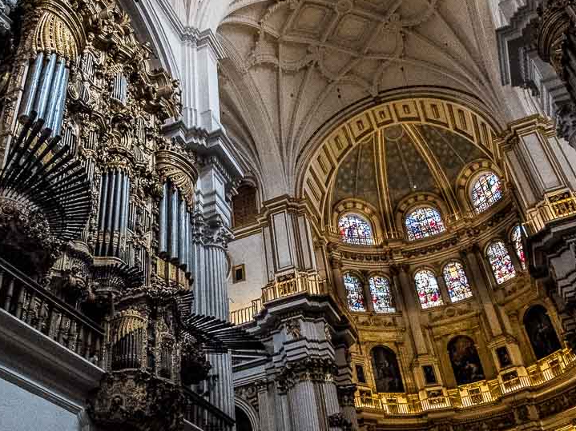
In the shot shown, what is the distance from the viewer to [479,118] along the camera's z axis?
951 inches

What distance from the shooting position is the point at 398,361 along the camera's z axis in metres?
25.1

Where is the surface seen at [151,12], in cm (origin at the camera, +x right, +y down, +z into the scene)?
(-315, -468, 1338)

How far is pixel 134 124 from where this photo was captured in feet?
32.8

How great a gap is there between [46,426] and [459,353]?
22.1 metres

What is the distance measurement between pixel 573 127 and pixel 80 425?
944cm

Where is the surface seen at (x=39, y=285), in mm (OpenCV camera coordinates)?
(-2485, 697, 5858)

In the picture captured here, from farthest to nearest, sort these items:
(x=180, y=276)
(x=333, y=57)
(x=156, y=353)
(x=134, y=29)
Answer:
1. (x=333, y=57)
2. (x=134, y=29)
3. (x=180, y=276)
4. (x=156, y=353)

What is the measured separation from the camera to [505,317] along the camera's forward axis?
966 inches

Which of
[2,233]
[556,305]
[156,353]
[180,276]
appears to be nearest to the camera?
[2,233]

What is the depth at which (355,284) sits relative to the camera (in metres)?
26.9

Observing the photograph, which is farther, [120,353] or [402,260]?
[402,260]

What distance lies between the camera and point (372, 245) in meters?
28.2

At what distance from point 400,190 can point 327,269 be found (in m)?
6.79

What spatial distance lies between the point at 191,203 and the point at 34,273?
4466mm

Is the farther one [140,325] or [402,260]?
[402,260]

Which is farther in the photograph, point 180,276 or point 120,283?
point 180,276

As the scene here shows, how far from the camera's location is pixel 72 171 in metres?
6.68

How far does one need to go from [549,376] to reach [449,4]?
568 inches

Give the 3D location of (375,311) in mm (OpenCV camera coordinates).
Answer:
(3851, 4244, 26268)

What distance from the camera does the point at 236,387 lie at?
58.4ft

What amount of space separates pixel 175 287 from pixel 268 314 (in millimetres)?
10385

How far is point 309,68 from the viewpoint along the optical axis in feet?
79.3
